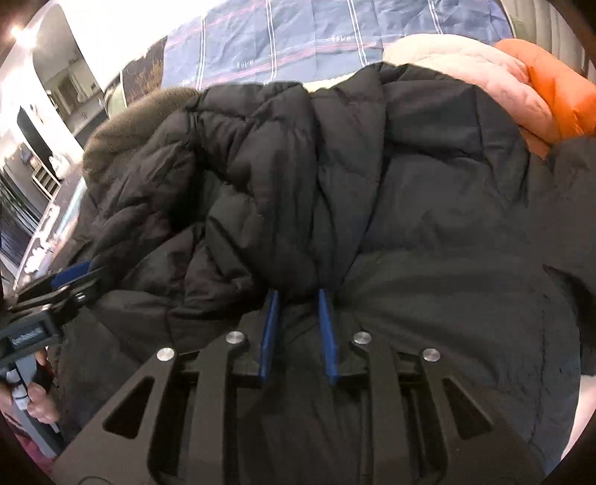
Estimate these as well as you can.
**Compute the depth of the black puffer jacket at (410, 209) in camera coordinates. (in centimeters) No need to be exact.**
12 centimeters

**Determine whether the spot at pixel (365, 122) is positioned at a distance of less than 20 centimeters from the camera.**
Yes

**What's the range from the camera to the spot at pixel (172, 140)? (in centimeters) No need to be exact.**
14 centimeters

